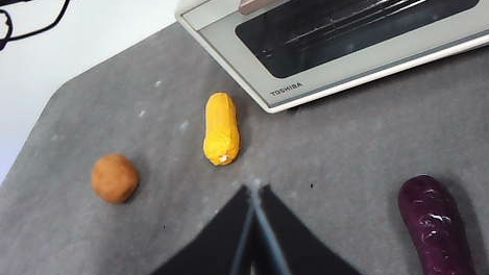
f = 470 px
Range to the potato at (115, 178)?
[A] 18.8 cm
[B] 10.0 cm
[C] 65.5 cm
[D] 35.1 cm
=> C
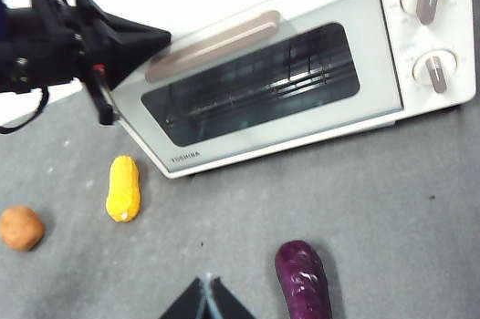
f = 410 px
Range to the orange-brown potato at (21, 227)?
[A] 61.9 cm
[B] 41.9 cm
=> A
